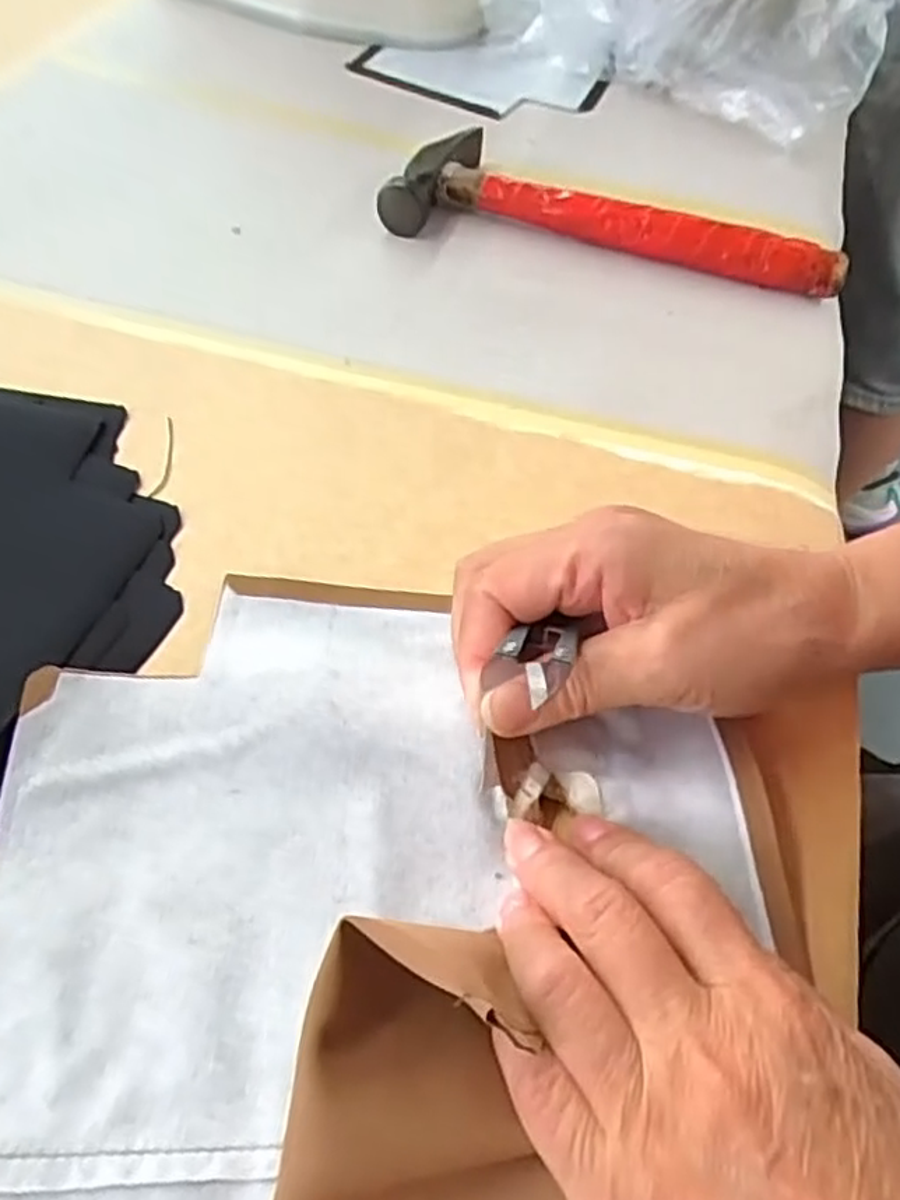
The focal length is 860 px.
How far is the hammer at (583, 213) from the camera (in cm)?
49.1
